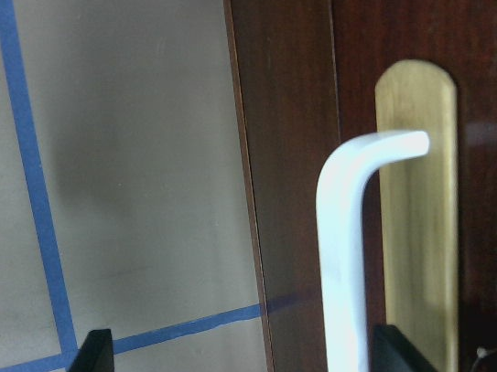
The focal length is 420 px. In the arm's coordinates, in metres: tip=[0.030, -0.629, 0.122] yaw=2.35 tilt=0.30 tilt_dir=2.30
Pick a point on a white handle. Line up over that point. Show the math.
White handle: at (349, 166)
Spot straight below the gripper: (170, 249)
Gap right in the image ≈ 0.019 m
Gap up in the image ≈ 0.066 m
Image right, in the arm's axes = (cos(yaw), sin(yaw)) = (cos(2.35), sin(2.35)) = (-0.703, 0.711)
Image up, in the arm's axes = (-sin(yaw), cos(yaw)) = (-0.711, -0.703)
Move = gap right · image right + gap up · image up = 0.019 · (-0.703, 0.711) + 0.066 · (-0.711, -0.703) = (-0.060, -0.033) m
New position = tip + move = (0.030, -0.629) + (-0.060, -0.033) = (-0.030, -0.662) m
Length of the move = √((-0.060)² + (-0.033)²) = 0.068 m
Lined up already (within 0.02 m)? 0.068 ≥ 0.02, so no
